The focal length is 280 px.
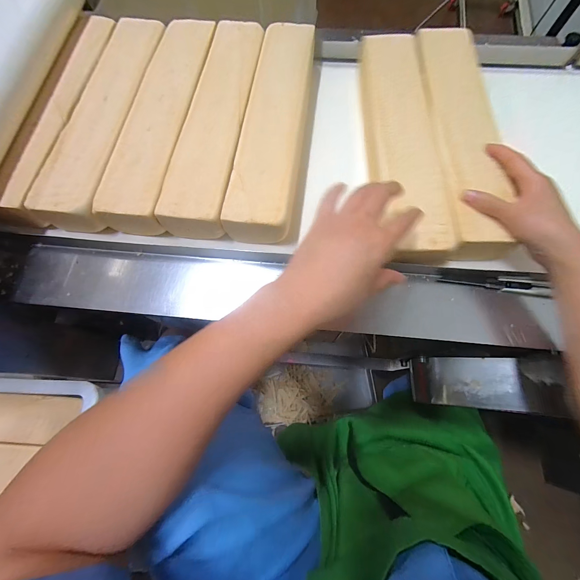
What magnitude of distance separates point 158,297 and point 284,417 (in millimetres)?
897

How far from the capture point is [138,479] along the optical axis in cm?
15.6

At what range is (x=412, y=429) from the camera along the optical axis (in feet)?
1.695

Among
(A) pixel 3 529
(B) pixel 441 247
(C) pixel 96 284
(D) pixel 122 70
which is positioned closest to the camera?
(A) pixel 3 529

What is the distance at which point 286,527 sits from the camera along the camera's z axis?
0.855 ft

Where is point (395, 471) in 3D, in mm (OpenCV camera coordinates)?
(168, 287, 442)

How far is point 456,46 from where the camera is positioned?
41.1cm

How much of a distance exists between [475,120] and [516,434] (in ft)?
3.946

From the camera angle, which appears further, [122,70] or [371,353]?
[371,353]

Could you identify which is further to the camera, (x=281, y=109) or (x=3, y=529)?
(x=281, y=109)

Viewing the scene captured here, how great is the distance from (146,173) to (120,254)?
4.29 inches

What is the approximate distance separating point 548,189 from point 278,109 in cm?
32.6

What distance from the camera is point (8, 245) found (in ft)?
1.254

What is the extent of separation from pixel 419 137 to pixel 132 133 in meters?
0.374

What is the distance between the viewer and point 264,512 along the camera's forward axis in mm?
243

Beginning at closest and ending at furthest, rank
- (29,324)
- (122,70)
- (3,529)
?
(3,529)
(122,70)
(29,324)

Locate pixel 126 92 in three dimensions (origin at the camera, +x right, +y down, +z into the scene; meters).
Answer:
(-0.226, -0.273, 0.386)

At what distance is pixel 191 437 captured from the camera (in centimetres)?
17.4

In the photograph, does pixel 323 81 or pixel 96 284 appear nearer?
pixel 96 284

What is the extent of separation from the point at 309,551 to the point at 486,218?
1.310ft

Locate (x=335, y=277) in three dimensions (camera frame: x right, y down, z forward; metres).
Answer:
(0.033, -0.009, 0.204)

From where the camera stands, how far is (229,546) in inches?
8.67

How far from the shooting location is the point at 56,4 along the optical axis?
1.338 ft
